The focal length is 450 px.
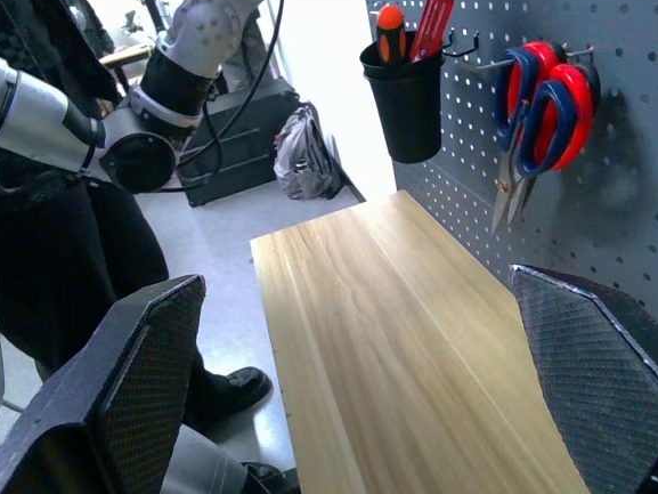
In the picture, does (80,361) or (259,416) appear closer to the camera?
(80,361)

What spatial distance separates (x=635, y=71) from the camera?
272mm

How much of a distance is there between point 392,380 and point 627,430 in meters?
0.395

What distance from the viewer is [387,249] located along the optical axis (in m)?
0.649

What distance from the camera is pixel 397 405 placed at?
16.55 inches

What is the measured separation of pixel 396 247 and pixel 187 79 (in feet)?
1.227

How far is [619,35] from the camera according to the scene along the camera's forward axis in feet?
0.902

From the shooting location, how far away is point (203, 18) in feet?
1.173

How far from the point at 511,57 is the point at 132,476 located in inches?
12.87

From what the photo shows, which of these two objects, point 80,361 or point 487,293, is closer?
point 80,361

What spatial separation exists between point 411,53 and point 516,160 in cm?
13.4

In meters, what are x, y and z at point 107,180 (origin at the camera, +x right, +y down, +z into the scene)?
(-0.205, -0.061, 0.411)

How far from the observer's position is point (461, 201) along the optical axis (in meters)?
0.589

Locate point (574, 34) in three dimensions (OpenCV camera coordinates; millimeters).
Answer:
(164, -142, 307)

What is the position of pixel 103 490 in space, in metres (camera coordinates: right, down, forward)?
(-0.031, 0.034, 0.061)

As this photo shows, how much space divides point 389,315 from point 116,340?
0.477 meters

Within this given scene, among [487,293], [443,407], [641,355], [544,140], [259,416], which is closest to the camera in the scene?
[641,355]

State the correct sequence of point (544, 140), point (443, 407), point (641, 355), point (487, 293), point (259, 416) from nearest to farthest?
point (641, 355)
point (544, 140)
point (443, 407)
point (487, 293)
point (259, 416)

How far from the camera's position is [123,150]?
0.391 meters

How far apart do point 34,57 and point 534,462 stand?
844 millimetres

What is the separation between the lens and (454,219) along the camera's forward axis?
62.5cm

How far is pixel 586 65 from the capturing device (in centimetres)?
29.8

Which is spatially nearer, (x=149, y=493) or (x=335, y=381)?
(x=149, y=493)
